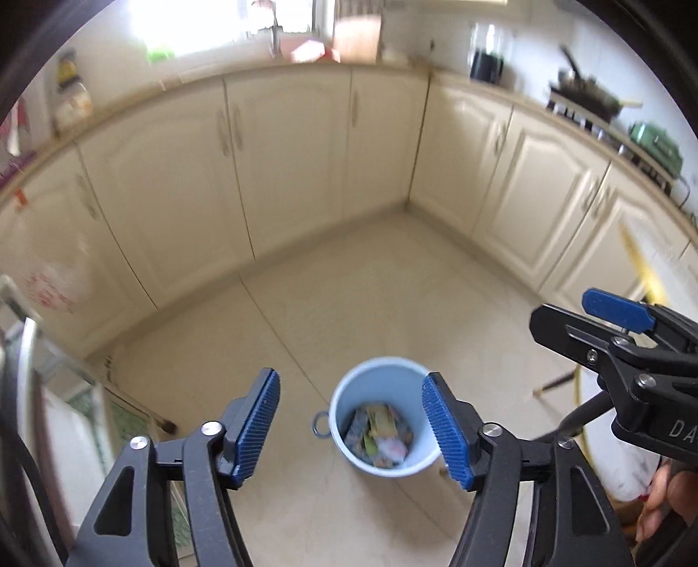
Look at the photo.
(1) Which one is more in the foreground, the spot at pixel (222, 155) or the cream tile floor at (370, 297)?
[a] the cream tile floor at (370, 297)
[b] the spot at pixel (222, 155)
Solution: b
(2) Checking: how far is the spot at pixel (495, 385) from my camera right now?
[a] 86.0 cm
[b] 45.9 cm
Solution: a
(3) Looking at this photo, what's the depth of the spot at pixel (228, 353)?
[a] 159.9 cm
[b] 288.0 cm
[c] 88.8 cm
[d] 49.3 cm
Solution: c
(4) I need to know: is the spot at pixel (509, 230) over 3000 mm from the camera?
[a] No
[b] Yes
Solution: a
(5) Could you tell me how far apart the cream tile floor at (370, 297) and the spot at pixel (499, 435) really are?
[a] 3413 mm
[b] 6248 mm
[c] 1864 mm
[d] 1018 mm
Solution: d
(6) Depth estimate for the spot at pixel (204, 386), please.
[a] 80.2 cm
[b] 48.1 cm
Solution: a
